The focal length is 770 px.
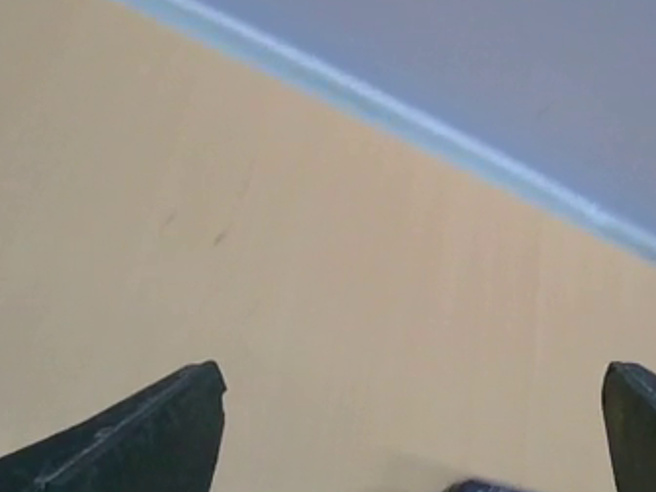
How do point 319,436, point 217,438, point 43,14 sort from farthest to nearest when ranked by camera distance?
point 43,14, point 319,436, point 217,438

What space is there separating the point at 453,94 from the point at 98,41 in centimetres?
27.3

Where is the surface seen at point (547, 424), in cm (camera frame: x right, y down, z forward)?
(16.5, 13.5, 55.4)

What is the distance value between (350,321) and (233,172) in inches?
5.27

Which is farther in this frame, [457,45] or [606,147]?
[606,147]

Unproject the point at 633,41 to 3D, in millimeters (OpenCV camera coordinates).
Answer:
(228, -153, 554)

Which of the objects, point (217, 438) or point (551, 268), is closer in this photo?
point (217, 438)

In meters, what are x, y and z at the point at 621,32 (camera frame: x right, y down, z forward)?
(0.218, -0.159, 0.550)

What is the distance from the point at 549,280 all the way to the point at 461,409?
16.2 centimetres

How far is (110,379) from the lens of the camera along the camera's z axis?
17.81 inches

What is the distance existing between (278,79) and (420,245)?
173mm

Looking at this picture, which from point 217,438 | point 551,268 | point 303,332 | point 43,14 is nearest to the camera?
point 217,438

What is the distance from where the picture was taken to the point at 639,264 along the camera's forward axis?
27.21 inches

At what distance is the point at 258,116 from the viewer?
0.595 m

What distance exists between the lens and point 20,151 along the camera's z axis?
0.504 metres

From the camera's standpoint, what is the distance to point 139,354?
18.35 inches

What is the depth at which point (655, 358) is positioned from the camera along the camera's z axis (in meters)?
0.636

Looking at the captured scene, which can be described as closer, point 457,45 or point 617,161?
point 457,45

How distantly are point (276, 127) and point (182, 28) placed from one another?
105mm

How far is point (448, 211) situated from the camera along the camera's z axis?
2.050 feet

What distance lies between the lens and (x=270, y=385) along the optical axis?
1.597 ft

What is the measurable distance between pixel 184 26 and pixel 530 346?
1.192 feet

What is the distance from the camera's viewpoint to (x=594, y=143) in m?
0.642
